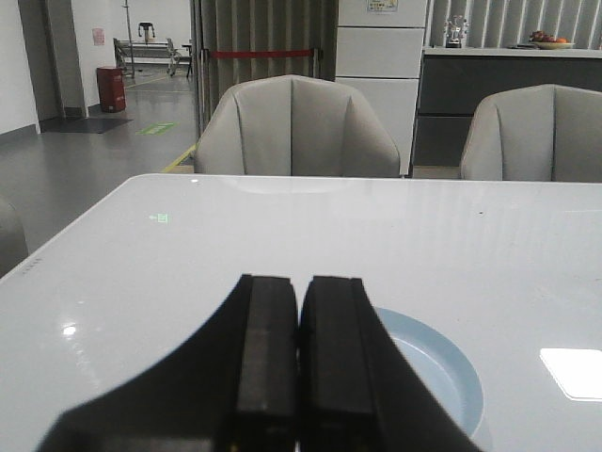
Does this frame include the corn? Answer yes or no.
no

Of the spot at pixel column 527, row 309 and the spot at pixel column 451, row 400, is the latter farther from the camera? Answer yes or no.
no

